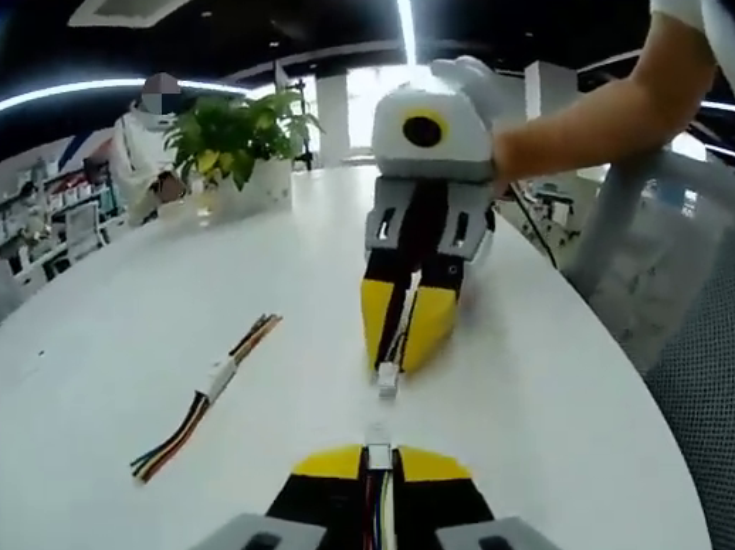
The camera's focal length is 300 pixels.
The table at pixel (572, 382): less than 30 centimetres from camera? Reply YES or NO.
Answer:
YES.
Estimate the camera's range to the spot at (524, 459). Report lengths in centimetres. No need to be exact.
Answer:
Approx. 10 centimetres.
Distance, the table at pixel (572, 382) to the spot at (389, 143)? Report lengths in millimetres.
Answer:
Approx. 185 millimetres.
